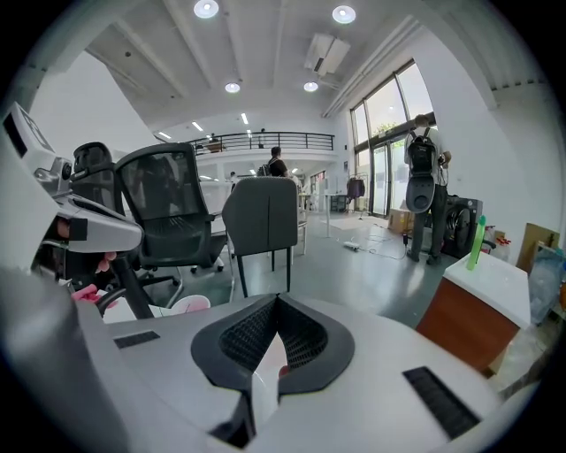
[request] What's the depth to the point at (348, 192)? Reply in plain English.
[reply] I'd estimate 4.37 m.
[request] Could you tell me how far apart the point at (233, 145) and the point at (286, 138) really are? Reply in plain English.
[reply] 2.07 m
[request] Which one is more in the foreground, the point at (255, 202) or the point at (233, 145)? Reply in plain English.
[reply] The point at (255, 202) sits closer.
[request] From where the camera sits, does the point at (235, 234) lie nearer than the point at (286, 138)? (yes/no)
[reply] Yes
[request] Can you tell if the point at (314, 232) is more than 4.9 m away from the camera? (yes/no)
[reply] No
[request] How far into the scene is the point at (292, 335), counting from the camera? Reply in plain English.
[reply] Looks like 0.08 m.
